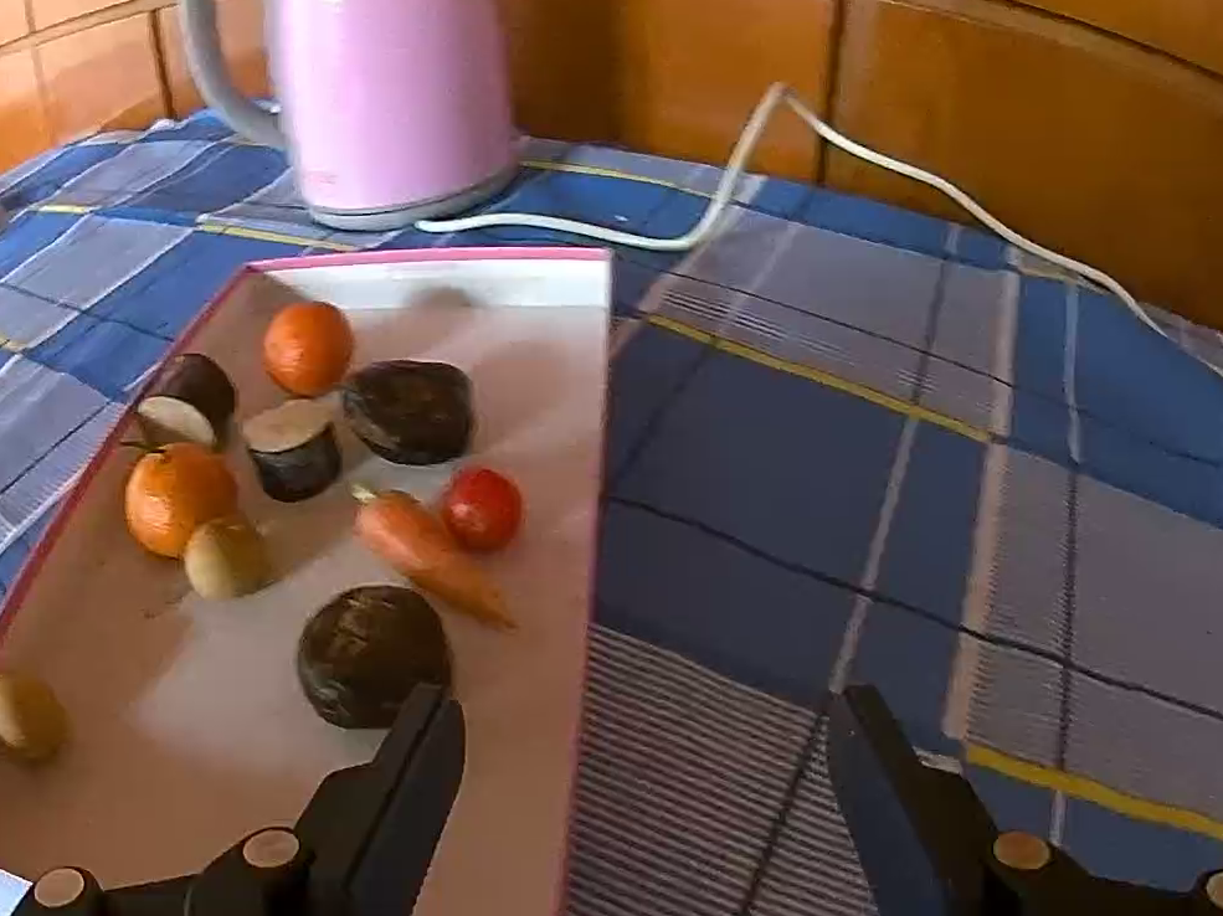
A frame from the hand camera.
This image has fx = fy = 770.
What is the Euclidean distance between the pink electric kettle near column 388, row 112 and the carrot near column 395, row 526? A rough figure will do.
Roughly 28 cm.
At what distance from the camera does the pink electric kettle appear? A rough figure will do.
Roughly 37 cm.
